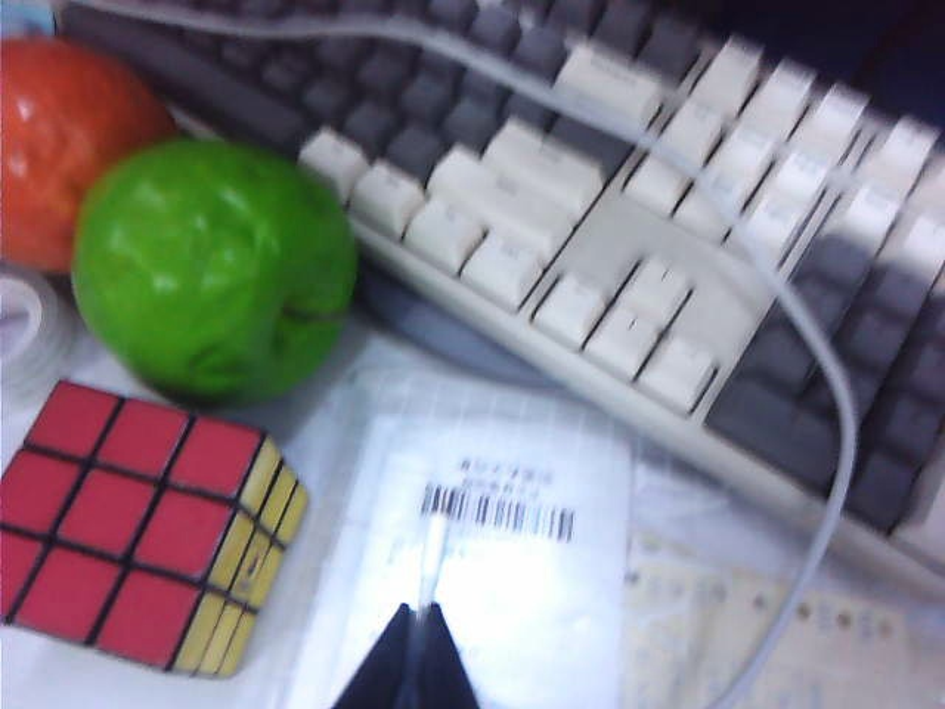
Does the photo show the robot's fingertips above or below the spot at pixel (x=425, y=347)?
below
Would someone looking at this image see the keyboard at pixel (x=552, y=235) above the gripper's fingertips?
yep
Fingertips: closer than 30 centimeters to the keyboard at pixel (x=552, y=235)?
yep
